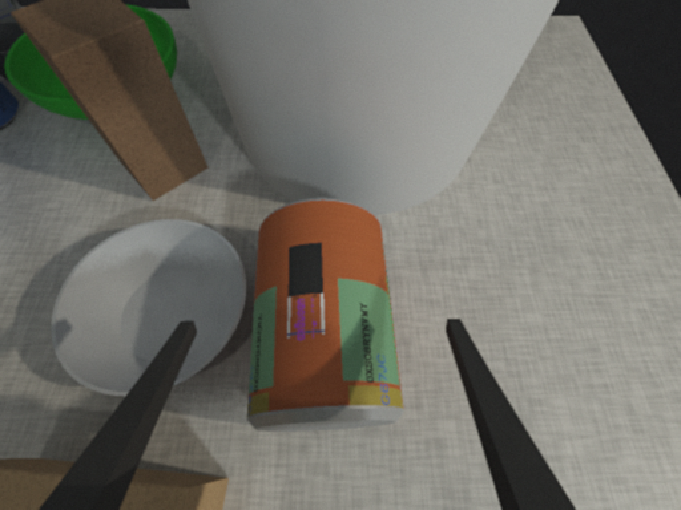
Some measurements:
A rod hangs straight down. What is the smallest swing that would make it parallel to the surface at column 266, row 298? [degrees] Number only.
42
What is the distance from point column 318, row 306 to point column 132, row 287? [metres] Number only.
0.148
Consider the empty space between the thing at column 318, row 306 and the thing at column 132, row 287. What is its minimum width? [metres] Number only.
0.008
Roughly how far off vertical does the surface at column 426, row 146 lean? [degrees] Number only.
4
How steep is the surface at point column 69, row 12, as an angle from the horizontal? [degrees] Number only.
0
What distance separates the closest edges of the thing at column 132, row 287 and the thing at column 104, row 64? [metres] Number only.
0.042
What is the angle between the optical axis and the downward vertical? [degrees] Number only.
28
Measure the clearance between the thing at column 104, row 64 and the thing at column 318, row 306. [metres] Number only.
0.102
